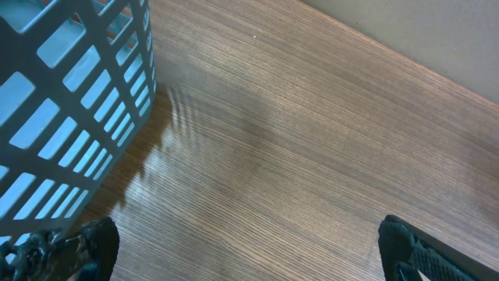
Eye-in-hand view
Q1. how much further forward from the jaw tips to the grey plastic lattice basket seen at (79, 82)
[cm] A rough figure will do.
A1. 7 cm

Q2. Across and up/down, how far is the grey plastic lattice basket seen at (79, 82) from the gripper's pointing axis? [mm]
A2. Left: 98 mm / up: 39 mm

